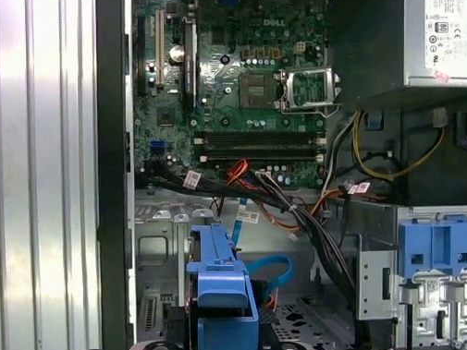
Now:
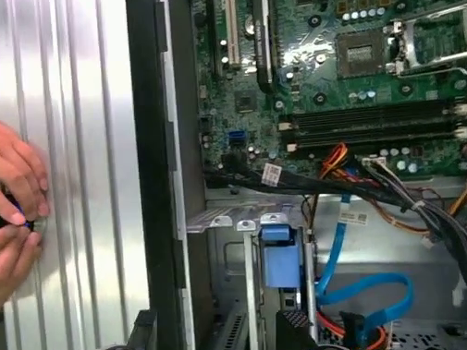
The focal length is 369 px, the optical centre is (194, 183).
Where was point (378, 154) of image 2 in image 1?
[266, 169]
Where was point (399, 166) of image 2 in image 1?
[279, 179]
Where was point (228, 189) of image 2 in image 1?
[146, 190]
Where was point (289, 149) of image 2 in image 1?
[202, 159]
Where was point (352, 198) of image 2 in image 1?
[248, 201]
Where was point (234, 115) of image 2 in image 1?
[155, 127]
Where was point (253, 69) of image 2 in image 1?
[175, 91]
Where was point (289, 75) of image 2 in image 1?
[204, 100]
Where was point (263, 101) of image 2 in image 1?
[180, 118]
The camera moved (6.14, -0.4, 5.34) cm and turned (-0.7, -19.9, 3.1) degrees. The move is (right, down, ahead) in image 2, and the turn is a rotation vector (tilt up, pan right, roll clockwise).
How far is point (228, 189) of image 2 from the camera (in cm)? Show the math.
Match in image 1: (146, 190)
Lens distortion: small
With the camera's turn undone = (146, 190) rotated by (0.7, 19.9, -3.1) degrees = (276, 185)
Parallax in x = 276 - 228 = 48 px
Pixels from centre = 276 - 194 = 82 px
Depth = (focal length × move right - pixels from centre × move ahead) / parallax = (369 × 6.14 - 82 × 5.34) / 48 = (2265.66 - 437.88) / 48 = 1827.78 / 48 = 38.1 cm
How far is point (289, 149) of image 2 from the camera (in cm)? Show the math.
Match in image 1: (202, 159)
Lens distortion: small
With the camera's turn undone = (202, 159) rotated by (0.7, 19.9, -3.1) degrees = (335, 148)
Parallax in x = 335 - 289 = 46 px
Pixels from centre = 335 - 194 = 141 px
Depth = (focal length × move right - pixels from centre × move ahead) / parallax = (369 × 6.14 - 141 × 5.34) / 46 = (2265.66 - 752.94) / 46 = 1512.72 / 46 = 32.9 cm
